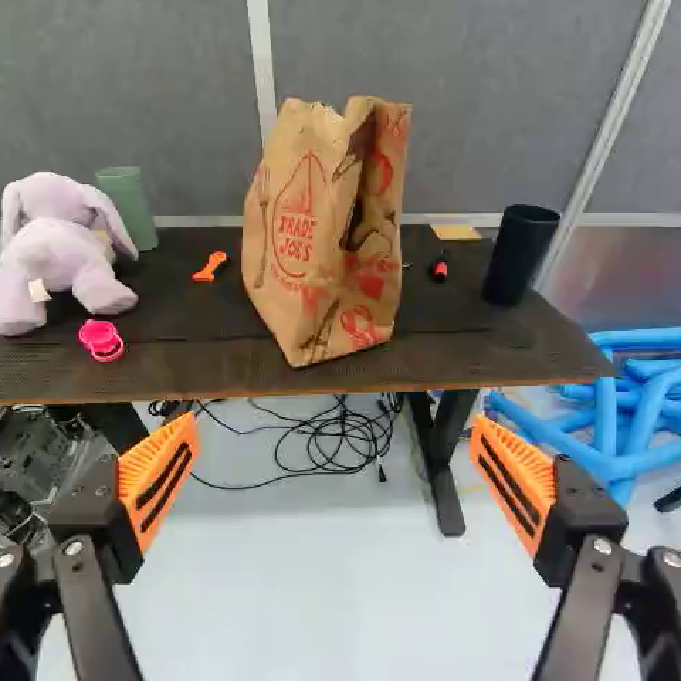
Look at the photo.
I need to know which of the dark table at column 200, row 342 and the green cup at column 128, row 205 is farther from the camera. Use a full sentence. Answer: Comparing the dark table at column 200, row 342 with the green cup at column 128, row 205, the object at greater depth is the green cup.
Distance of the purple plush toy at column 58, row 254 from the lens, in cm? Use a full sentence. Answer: In camera coordinates, the purple plush toy at column 58, row 254 has a depth of 54.4 cm.
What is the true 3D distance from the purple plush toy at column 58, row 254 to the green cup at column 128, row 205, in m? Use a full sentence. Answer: As the crow flies, the purple plush toy at column 58, row 254 to the green cup at column 128, row 205 is 0.249 m.
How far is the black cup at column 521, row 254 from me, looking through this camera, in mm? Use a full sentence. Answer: Looking through the camera, the black cup at column 521, row 254 is about 581 mm away.
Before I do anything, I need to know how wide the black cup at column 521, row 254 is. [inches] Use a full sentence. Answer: Side to side, the width of the black cup at column 521, row 254 is about 3.1 in.
